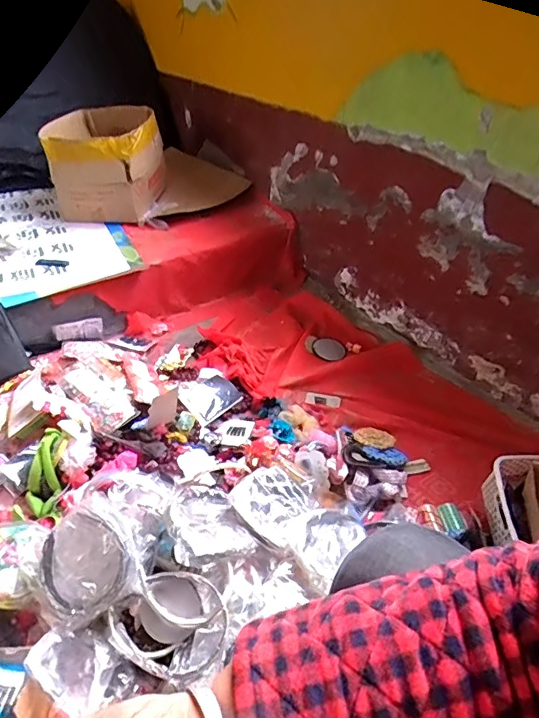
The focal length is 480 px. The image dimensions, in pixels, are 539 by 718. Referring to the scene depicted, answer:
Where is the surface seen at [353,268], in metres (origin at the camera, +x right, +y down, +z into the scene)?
(0.271, -0.293, 1.548)

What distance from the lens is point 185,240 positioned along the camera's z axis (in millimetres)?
1679

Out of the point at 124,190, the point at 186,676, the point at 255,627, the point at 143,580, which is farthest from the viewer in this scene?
the point at 124,190

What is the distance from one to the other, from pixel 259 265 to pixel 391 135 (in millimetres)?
625

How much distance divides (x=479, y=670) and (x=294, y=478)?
2.081 ft

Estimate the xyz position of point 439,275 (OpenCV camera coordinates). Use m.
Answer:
(0.452, -0.220, 1.270)

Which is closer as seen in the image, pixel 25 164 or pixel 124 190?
pixel 124 190

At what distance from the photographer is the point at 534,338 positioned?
1091 mm

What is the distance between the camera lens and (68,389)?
1.128 meters

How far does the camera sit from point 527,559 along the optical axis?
286 millimetres

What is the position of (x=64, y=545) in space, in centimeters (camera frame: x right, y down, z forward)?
(-31.9, 29.1, 74.5)

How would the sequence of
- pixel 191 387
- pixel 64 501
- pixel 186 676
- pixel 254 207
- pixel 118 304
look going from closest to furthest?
pixel 186 676 → pixel 64 501 → pixel 191 387 → pixel 118 304 → pixel 254 207

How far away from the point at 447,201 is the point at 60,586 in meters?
1.165

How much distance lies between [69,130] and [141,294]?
837 millimetres

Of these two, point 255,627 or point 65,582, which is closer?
point 255,627

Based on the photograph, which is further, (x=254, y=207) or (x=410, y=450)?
(x=254, y=207)

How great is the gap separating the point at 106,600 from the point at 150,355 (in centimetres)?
76.9

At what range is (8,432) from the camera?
100.8cm

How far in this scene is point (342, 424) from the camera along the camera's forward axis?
1.173 m

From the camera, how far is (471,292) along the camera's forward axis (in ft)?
3.966

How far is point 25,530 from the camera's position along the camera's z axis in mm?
805

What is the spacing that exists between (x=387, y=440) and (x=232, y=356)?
1.518ft

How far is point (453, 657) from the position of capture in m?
0.273
